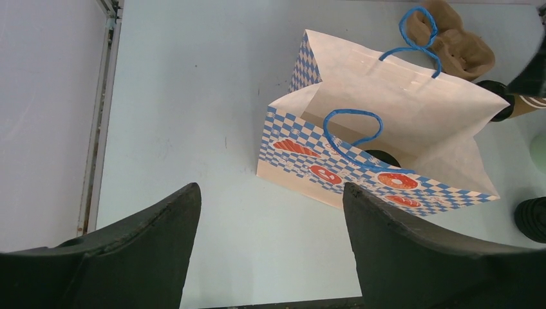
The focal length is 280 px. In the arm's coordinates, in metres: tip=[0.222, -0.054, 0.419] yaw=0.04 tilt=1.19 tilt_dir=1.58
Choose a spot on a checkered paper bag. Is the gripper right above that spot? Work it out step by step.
Checkered paper bag: at (431, 109)
Where the gripper would land: (257, 228)
Offset right in the picture: about 0.256 m
Offset up in the picture: about 0.164 m
Picture right, in the arm's axes = (cos(yaw), sin(yaw)) = (cos(0.04), sin(0.04)) = (0.999, 0.040)
Picture up, in the arm's axes = (-sin(yaw), cos(yaw)) = (-0.040, 0.999)
Move = offset right * picture right + offset up * picture up = 0.256 * (0.999, 0.040) + 0.164 * (-0.040, 0.999) = (0.249, 0.174) m
Target = tip + move = (0.222, -0.054) + (0.249, 0.174) = (0.471, 0.120) m
Length of the move = sqrt(0.249^2 + 0.174^2) = 0.304 m
Lined up (within 0.02 m)? 0.304 >= 0.02, so no
